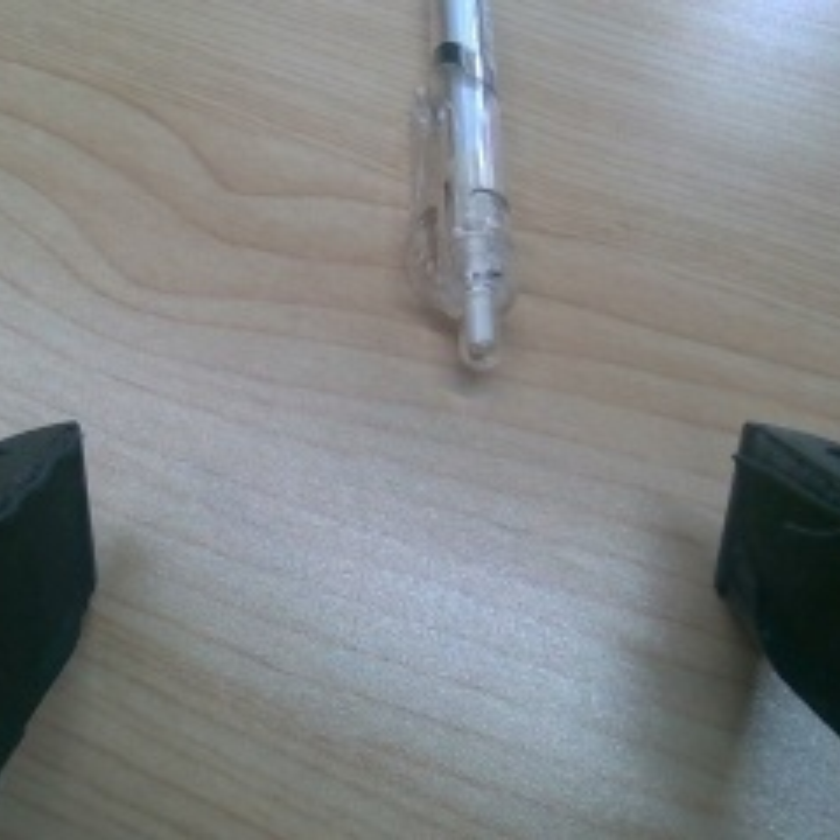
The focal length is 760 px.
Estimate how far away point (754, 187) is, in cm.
13.4
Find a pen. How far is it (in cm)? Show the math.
Pixel: (460, 208)
Edges: (414, 188), (501, 181)
Apparent span = √((501 - 414)² + (188 - 181)²) = 87 px
Real span ≈ 1.6 cm
Distance from the camera = focal length × real span / apparent span = 760 × 1.6 / 87 = 14.0 cm
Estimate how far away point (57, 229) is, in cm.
13.0
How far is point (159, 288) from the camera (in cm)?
12.4
